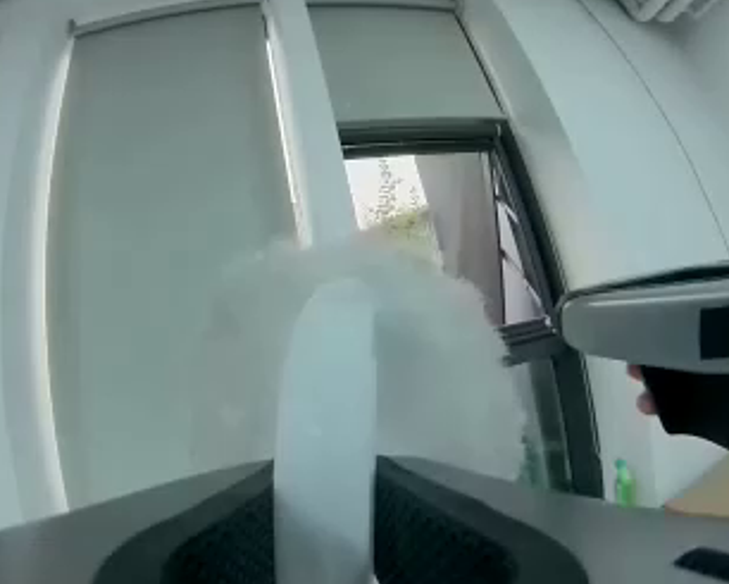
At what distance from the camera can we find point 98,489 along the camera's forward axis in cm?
70.3

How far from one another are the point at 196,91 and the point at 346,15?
0.694m

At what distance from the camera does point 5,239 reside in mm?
633

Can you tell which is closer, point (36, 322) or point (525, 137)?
point (36, 322)

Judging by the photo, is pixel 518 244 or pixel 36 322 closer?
pixel 36 322

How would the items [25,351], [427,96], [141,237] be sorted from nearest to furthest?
1. [25,351]
2. [141,237]
3. [427,96]

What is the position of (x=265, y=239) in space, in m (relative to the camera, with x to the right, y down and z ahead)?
(-0.266, -0.143, 0.940)

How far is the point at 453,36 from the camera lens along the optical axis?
51.56 inches

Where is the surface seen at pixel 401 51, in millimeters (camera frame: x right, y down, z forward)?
(157, -916, 1225)

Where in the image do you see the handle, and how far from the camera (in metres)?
(334,489), 0.080 metres

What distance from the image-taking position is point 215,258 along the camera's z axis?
0.899 meters

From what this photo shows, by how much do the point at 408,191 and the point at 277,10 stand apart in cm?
83.9

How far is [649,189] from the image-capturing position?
107.5 cm

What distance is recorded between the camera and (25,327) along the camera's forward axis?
2.187 ft

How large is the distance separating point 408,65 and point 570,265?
2.996 ft

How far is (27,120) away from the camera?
71.7cm

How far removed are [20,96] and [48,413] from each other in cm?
92.2

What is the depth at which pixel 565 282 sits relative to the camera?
1151 millimetres
